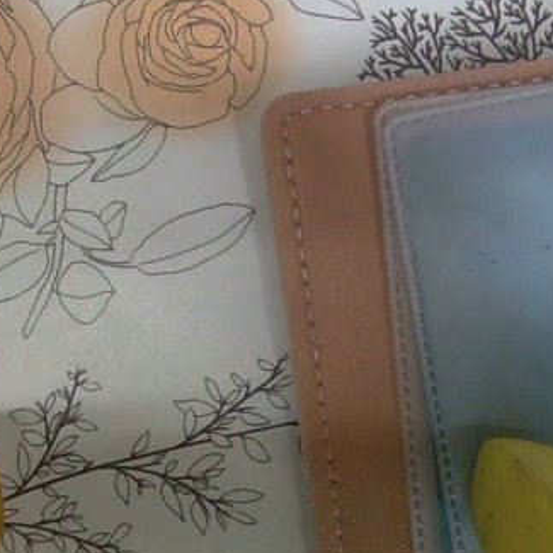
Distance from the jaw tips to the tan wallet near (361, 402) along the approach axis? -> approx. 0.7 centimeters
